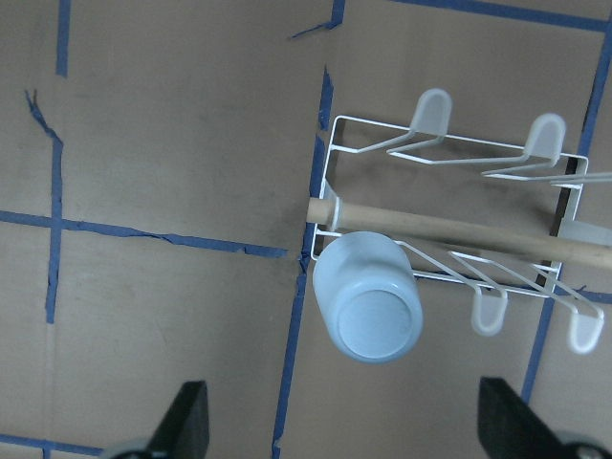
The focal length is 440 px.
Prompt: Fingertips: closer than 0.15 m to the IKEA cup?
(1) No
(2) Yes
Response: 2

